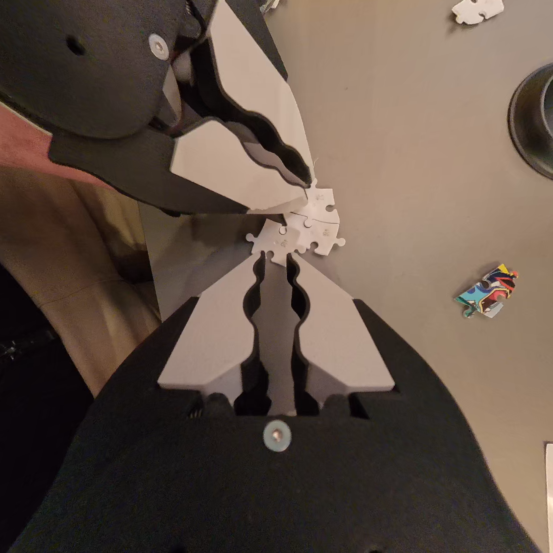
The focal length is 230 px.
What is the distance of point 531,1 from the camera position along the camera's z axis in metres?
0.173

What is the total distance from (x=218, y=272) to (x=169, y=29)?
0.118 m

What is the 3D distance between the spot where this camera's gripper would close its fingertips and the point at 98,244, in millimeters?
159

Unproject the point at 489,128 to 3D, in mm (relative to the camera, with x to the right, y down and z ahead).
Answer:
(154, -107, 168)

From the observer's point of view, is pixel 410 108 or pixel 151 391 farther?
pixel 410 108

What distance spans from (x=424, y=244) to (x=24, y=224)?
11.18 inches

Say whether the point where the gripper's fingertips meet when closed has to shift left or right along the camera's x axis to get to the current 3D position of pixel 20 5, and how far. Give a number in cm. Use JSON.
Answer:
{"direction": "left", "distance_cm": 6.0}

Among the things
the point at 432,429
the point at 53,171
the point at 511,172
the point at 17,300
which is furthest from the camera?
the point at 511,172

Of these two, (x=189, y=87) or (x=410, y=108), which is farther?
(x=410, y=108)

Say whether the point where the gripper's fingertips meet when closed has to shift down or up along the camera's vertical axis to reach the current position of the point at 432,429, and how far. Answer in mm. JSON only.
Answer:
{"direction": "down", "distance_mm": 51}

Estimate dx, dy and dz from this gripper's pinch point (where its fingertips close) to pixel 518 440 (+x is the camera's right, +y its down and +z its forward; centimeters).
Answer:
(16.0, 12.3, 0.1)

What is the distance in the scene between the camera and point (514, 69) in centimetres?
17.0

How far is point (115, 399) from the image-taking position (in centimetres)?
6.0

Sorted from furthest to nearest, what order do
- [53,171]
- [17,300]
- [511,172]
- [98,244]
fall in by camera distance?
[98,244], [511,172], [17,300], [53,171]

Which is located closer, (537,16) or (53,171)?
(53,171)

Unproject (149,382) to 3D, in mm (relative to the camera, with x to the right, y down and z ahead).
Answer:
(-35, 29, 64)

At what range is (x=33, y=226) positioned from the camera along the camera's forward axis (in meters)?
0.169

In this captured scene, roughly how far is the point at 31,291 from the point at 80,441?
15.9 cm

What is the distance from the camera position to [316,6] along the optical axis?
0.573ft

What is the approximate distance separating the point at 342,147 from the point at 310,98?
4.4cm

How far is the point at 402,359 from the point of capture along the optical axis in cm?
7.1

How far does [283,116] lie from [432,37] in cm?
15.9

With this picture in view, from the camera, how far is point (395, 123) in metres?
0.169

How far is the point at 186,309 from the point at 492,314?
19.1 cm

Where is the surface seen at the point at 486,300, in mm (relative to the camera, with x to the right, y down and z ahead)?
(140, 16, 155)

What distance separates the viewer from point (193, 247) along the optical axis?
16.5 centimetres

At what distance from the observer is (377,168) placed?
6.58 inches
